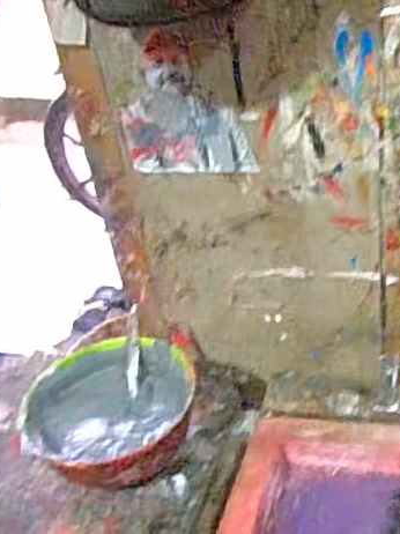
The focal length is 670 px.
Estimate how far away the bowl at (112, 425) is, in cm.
69.1
